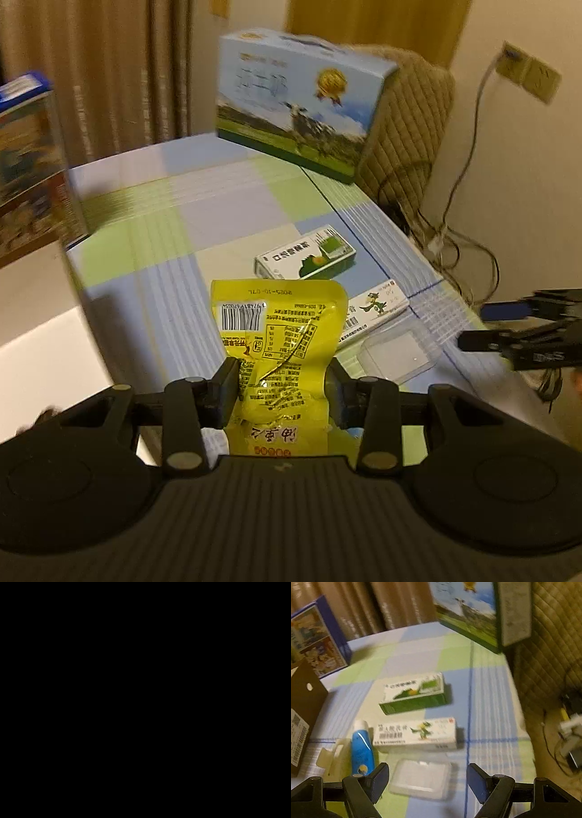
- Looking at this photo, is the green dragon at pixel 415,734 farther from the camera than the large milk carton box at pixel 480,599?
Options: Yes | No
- No
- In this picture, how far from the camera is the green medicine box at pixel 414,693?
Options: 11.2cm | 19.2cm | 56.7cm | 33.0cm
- 33.0cm
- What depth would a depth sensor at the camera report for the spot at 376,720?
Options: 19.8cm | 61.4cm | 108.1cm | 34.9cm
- 34.9cm
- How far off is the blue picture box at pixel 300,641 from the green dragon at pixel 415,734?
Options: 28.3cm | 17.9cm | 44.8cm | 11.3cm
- 44.8cm
